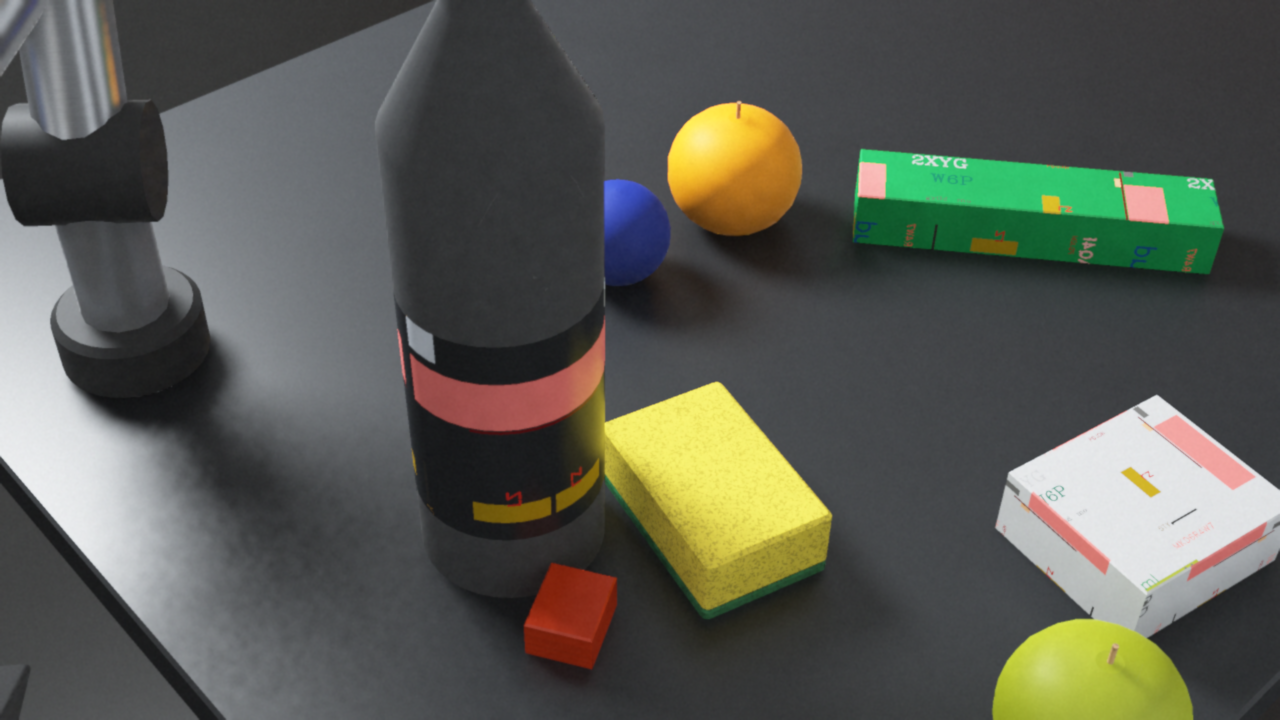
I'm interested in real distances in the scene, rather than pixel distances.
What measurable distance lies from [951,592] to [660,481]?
145 millimetres

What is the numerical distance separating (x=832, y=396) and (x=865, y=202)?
137 millimetres

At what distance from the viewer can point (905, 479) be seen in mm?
799

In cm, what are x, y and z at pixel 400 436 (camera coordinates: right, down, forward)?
(-12.2, 3.9, 81.7)

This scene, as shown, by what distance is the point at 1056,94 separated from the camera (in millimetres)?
1062

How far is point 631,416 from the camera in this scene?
0.775 meters

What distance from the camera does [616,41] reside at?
3.622 ft

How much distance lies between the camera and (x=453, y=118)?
0.579m

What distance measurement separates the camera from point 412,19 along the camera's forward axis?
3.681 feet

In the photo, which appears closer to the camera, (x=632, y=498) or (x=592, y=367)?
(x=592, y=367)

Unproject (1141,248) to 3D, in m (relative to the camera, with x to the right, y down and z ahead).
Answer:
(0.287, -0.064, 0.916)

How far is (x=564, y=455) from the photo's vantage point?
690 millimetres

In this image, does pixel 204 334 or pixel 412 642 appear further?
pixel 204 334

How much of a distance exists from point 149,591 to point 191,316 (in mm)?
160

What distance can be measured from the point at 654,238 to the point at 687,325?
0.169 ft

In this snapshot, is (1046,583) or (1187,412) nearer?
(1046,583)

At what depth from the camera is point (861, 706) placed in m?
0.698
